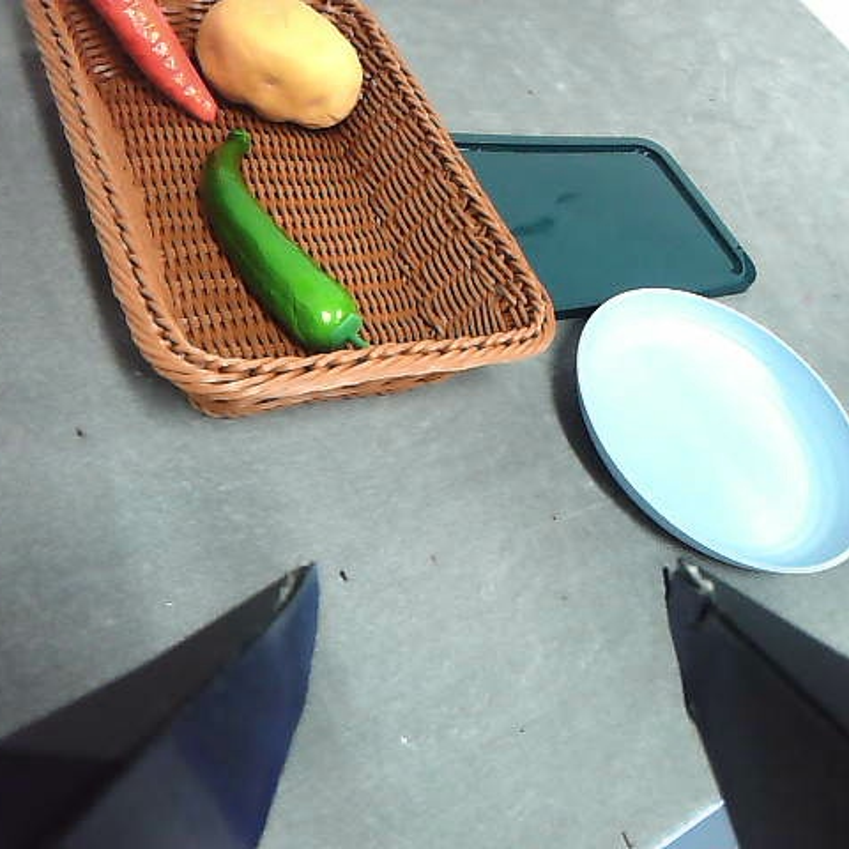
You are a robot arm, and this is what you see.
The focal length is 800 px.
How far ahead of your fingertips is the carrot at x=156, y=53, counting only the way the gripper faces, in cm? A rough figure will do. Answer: Estimated 35 cm.
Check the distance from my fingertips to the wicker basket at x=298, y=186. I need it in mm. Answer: Around 378 mm, I'd say.
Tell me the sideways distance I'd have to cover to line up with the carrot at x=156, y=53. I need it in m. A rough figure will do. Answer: 0.18 m left, roughly.
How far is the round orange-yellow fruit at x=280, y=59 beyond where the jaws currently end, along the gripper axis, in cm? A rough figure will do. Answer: 36 cm along the approach axis.
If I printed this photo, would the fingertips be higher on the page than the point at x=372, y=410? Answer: Nope.
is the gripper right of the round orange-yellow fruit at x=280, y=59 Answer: Yep.
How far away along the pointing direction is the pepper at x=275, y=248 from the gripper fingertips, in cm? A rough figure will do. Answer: 27 cm along the approach axis.
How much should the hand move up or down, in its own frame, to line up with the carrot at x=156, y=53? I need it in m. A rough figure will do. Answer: The gripper's vertical error to the carrot at x=156, y=53, expressed in its own frame, is 0.11 m up.
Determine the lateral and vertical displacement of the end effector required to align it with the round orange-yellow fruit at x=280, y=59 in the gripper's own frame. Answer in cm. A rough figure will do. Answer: It's 12 cm left and 10 cm up in the gripper's frame.
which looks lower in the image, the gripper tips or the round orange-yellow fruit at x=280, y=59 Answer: The gripper tips are lower in the image.
